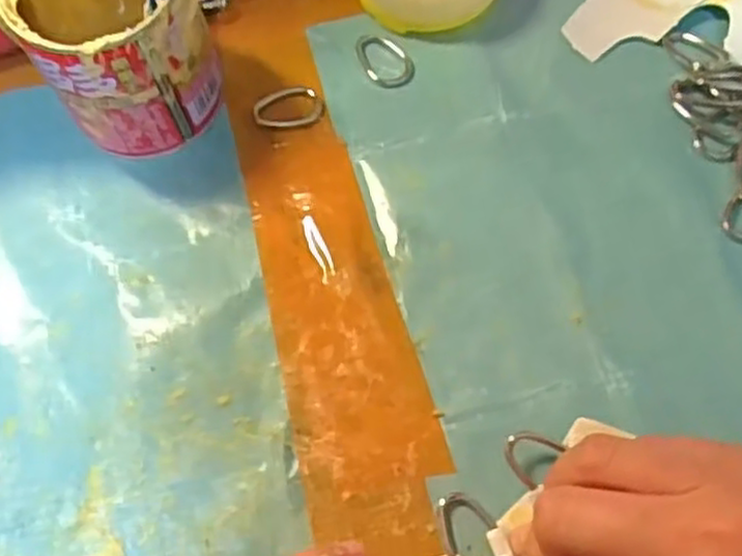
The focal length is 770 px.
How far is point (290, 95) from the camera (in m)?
0.320
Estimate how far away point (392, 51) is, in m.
0.332
